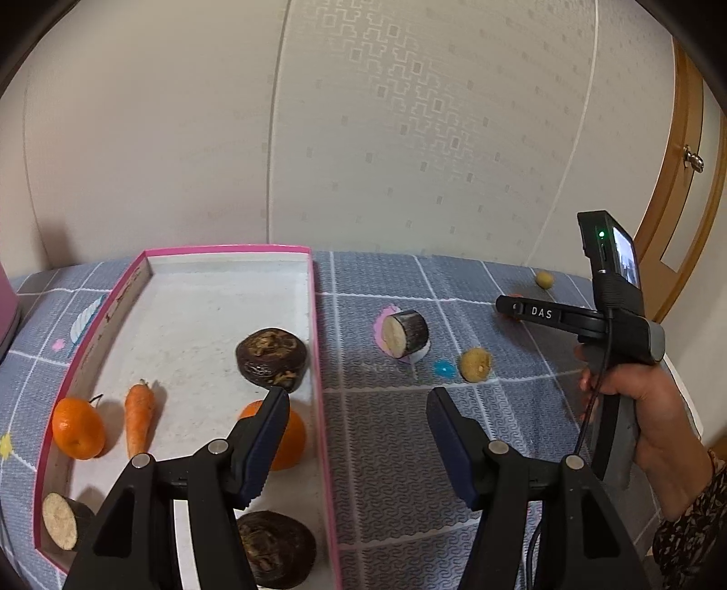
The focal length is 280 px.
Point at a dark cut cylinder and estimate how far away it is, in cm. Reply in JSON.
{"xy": [405, 330], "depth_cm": 19.9}
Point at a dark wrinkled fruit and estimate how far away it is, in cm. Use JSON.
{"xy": [271, 357], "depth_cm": 16.6}
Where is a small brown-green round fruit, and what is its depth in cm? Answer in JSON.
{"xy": [475, 363], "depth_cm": 19.5}
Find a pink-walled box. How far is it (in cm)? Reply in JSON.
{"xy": [170, 326], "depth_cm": 19.7}
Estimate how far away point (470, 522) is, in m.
0.125
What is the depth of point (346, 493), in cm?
13.5
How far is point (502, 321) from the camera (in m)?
0.272
